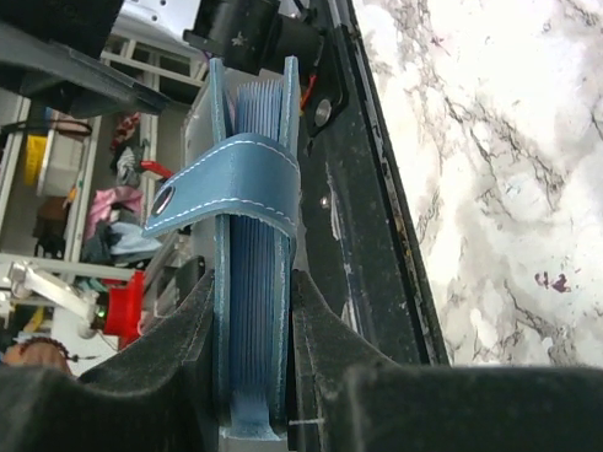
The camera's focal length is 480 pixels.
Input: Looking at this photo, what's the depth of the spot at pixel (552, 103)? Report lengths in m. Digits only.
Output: 0.292
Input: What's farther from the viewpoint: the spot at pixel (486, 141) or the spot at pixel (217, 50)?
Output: spot at pixel (217, 50)
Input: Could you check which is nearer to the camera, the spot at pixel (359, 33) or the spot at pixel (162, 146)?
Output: spot at pixel (359, 33)
